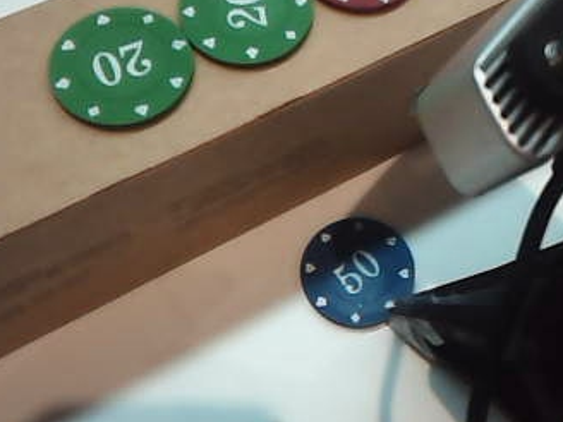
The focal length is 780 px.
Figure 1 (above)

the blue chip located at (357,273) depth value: 26.3 cm
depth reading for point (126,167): 20.7 cm
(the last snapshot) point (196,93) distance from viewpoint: 21.6 cm
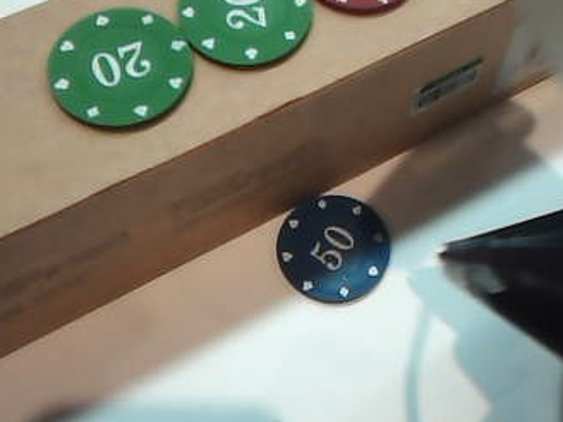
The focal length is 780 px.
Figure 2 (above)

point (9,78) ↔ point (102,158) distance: 3.7 cm
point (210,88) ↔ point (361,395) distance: 10.7 cm
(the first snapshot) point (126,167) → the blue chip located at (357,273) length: 9.2 cm
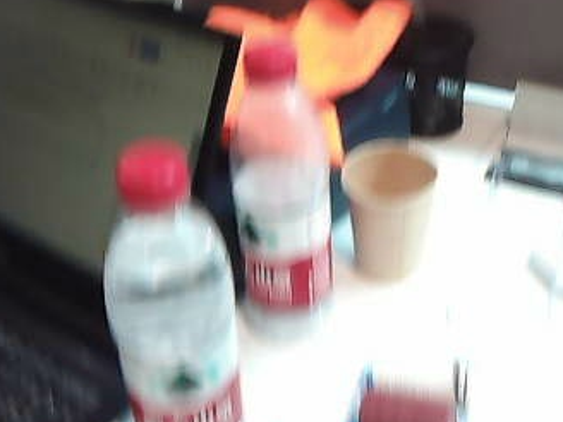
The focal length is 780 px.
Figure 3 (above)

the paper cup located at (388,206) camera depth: 55.2 cm
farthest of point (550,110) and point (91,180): point (550,110)
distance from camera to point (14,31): 56.9 cm
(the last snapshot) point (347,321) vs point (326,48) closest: point (347,321)
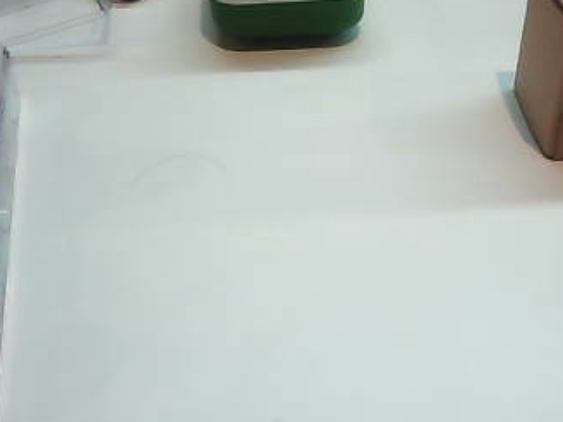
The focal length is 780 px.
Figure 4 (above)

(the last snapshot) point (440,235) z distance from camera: 31.1 cm
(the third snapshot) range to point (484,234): 64.9 cm
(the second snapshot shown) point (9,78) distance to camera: 21.9 cm
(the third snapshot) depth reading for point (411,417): 46.2 cm
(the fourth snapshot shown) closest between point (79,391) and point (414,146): point (79,391)
